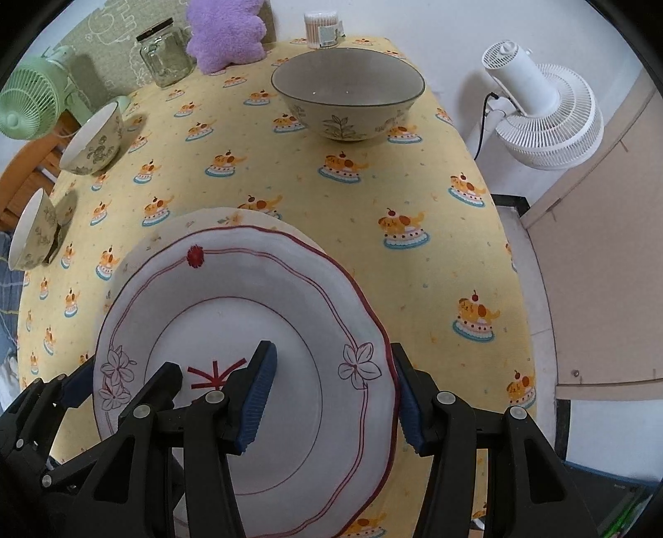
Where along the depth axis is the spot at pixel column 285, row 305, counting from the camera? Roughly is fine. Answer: Around 0.12 meters.
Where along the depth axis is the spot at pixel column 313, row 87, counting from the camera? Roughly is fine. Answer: Around 0.19 meters.
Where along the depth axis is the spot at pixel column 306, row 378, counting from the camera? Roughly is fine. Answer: Around 0.12 meters.
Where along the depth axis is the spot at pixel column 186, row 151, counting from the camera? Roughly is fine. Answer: Around 0.23 meters.
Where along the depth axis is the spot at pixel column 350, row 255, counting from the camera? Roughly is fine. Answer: Around 0.18 meters.
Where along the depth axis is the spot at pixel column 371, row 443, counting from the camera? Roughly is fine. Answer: Around 0.09 meters.
